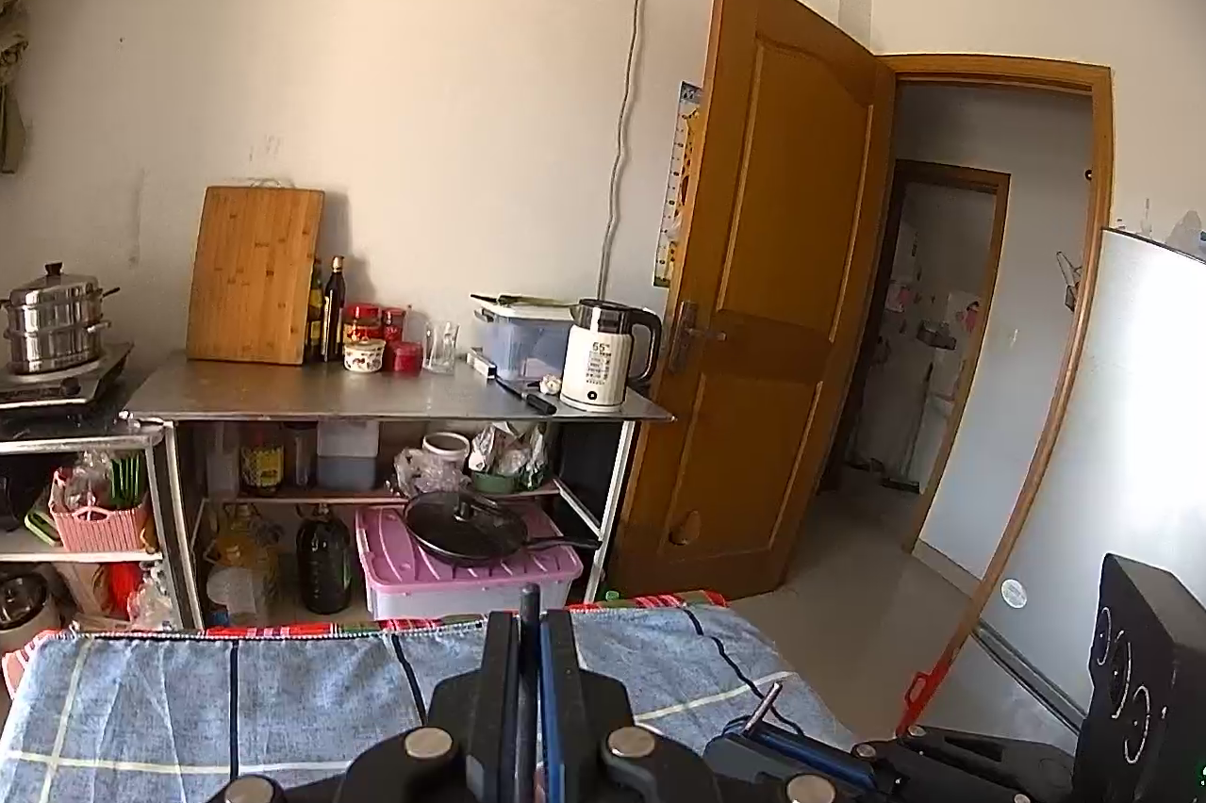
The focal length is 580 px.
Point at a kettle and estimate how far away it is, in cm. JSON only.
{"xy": [599, 350], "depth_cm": 123.3}
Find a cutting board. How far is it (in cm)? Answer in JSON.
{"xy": [253, 261], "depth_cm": 123.0}
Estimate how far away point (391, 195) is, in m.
1.34
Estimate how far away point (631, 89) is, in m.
1.41
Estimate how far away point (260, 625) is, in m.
1.40
